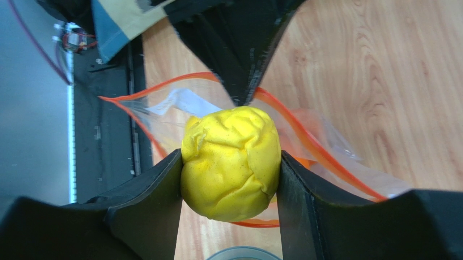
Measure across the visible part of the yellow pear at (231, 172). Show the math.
Real size ≈ 6.0 cm
Edge pixels: (231, 109), (231, 222)
Apparent size = 222 − 109 = 113 px
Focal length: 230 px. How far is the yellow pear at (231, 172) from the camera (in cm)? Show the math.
Depth = focal length × real size / apparent size = 230 × 6.0 / 113 = 12.2 cm
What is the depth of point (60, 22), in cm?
48.9
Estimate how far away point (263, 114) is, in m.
0.128
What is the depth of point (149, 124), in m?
0.414
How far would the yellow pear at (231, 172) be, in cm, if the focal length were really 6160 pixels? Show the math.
Depth = focal length × real size / apparent size = 6160 × 6.0 / 113 = 327.1 cm
